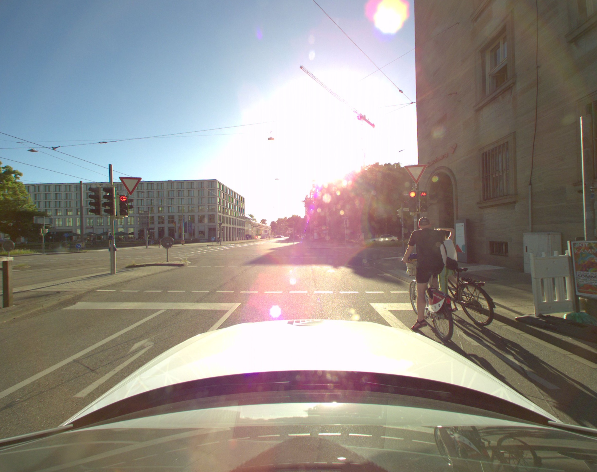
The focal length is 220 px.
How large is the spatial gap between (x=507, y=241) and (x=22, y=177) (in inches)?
2803

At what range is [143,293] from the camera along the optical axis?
625 centimetres

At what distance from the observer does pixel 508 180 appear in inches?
321

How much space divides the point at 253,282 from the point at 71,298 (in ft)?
15.3

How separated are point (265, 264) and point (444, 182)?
11868 millimetres

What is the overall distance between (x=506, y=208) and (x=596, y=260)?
5880 millimetres

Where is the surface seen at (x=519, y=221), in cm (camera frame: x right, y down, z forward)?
(752, -45, 776)

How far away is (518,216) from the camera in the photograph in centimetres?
777

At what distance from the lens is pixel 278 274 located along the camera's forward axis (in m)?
9.28

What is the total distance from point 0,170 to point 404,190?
7605cm

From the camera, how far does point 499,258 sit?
860cm

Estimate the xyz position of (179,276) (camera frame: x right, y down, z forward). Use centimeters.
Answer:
(-473, 159, 854)

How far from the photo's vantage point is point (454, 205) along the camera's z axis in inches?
434

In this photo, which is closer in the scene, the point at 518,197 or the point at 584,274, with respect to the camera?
the point at 584,274

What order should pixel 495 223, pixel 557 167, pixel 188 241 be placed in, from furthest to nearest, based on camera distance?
pixel 188 241, pixel 495 223, pixel 557 167

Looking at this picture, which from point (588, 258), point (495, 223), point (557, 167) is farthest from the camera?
point (495, 223)

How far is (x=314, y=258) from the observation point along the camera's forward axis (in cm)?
1560

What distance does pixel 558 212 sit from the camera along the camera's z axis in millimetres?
6555

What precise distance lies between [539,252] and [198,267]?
1186 centimetres

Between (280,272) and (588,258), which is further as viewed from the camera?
(280,272)

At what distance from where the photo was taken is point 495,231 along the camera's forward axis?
8.72 m

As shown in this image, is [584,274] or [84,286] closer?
[584,274]

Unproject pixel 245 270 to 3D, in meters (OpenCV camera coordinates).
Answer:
(-2.61, 1.62, 10.29)
